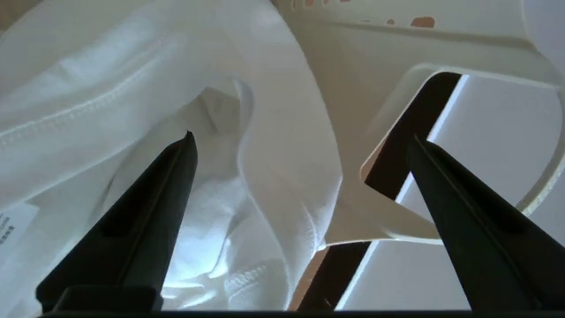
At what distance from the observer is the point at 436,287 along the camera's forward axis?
1.725 ft

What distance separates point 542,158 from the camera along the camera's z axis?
0.46 m

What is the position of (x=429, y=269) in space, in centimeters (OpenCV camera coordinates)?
(28.0, 20.8, 54.6)

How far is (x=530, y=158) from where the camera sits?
18.53 inches

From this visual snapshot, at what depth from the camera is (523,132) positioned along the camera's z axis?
0.49m

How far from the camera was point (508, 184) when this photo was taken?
48.1cm

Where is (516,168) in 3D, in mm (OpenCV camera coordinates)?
(393, 13, 481)

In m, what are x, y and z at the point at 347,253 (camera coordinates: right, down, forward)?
(0.158, 0.227, 0.699)

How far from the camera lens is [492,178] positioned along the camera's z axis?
0.50 meters

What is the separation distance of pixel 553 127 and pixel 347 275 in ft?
1.59

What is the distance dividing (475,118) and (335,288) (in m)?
0.48

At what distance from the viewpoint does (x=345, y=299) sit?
67.2 centimetres

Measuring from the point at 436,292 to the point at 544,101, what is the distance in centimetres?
37.8

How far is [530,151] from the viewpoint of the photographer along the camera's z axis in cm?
47.4

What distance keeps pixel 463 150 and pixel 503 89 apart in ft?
0.43

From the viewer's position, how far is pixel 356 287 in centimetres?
66.2

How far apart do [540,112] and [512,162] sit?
0.306 feet
